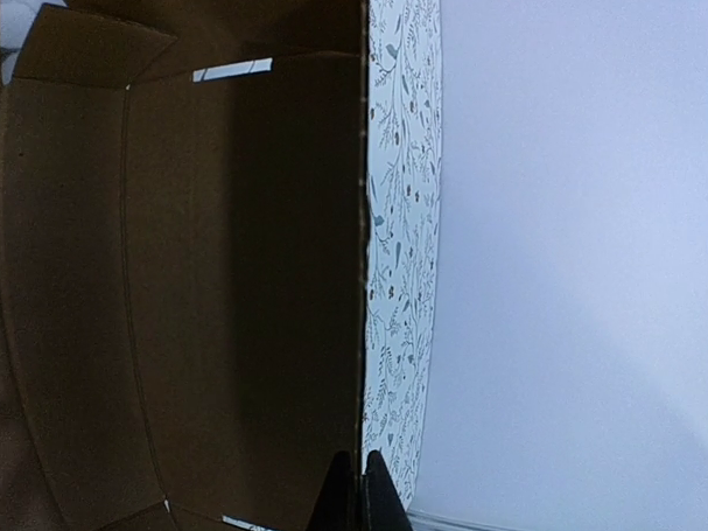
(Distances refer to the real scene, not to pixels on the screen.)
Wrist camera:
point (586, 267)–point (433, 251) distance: 25.3 cm
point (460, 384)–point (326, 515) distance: 66.0 cm
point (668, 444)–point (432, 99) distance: 73.7 cm
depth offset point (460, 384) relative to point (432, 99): 11.6 cm
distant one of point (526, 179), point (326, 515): point (526, 179)
